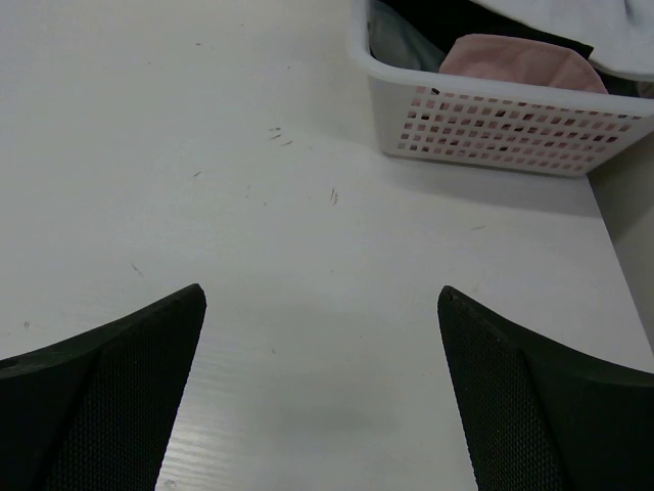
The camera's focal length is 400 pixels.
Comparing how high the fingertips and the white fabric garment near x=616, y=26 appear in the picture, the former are lower.
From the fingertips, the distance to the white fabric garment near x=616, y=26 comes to 33 cm.
